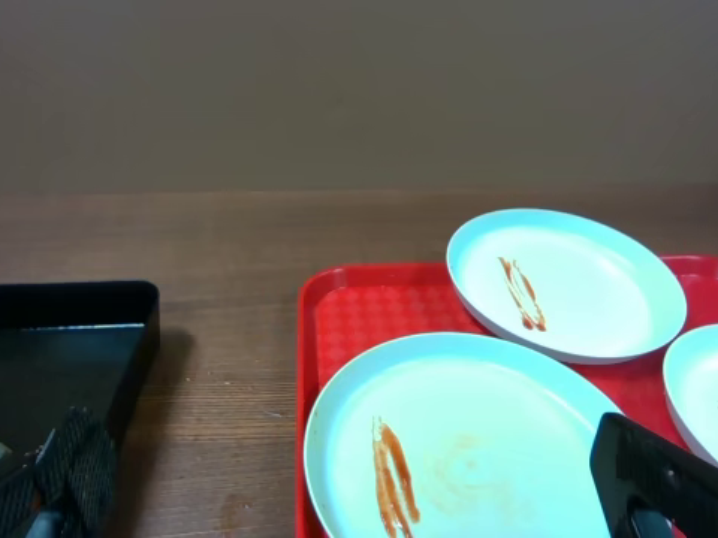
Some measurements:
The z-distance from the camera to the spot at (71,392) is 30.8 cm.
As for the spot at (364,344) and the spot at (340,408), the farther away is the spot at (364,344).
Seen from the camera, the back plate near (569,284) lies at a depth of 41.2 cm.
Between the spot at (658,363) and the spot at (283,440), the one closer to the camera is the spot at (283,440).
The camera depth at the spot at (94,217) is 52.8 cm.
Measured from the camera, the spot at (630,230) is 52.7 cm away.
